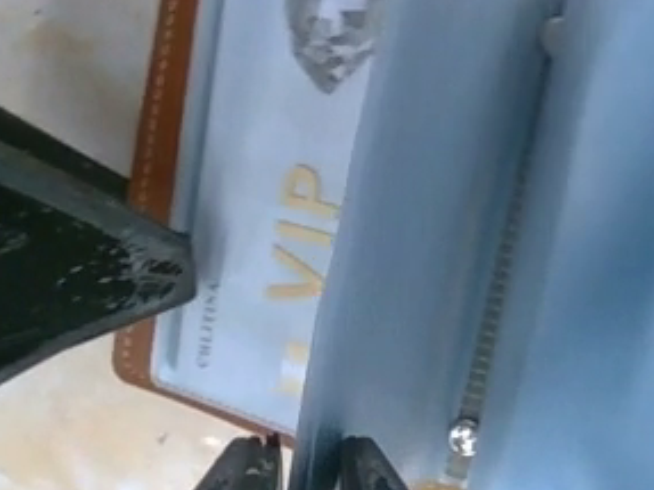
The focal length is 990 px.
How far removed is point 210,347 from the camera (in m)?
0.20

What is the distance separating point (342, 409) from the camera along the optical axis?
0.14 metres

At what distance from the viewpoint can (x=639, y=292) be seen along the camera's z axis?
0.488ft

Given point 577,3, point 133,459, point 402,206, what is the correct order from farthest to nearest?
point 133,459 → point 577,3 → point 402,206

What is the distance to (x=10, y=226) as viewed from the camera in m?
0.16

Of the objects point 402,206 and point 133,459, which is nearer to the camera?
point 402,206

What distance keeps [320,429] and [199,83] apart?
0.280 ft

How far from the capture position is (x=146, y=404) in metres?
0.22

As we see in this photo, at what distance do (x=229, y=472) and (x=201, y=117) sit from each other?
8.9 centimetres

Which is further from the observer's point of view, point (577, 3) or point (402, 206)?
point (577, 3)

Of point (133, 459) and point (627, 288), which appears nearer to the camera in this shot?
point (627, 288)

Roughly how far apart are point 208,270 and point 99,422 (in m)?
0.06

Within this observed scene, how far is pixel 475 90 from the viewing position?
0.15m

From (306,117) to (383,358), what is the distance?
5.5 cm

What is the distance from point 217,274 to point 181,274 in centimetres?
1.6

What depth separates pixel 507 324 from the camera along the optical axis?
0.536ft

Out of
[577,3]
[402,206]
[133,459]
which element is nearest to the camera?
[402,206]

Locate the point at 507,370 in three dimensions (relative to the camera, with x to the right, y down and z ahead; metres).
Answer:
(0.030, 0.021, 0.163)

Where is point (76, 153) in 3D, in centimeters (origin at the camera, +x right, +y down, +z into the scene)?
(-5.0, -1.8, 20.0)

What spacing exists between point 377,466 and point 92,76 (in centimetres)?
12.7

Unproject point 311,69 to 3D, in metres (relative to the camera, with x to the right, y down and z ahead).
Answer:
(-0.003, -0.031, 0.179)

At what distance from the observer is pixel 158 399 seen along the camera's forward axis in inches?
8.70

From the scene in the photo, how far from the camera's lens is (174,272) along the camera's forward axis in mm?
178
